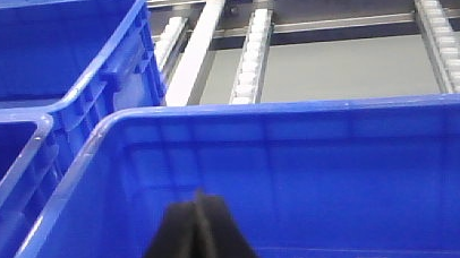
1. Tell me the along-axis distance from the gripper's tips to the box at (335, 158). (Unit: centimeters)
About 32.4cm.
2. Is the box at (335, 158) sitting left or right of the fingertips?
Right.
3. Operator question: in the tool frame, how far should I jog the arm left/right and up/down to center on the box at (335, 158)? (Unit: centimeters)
12.2cm to the right, 15.0cm down.
